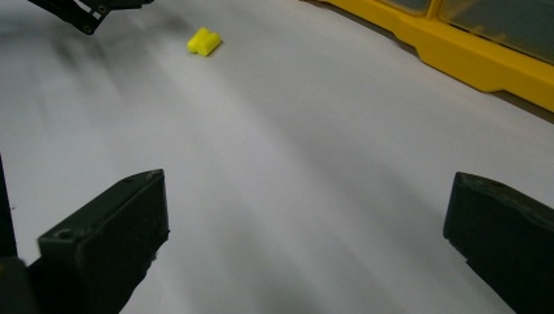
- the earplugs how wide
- 2.7 cm
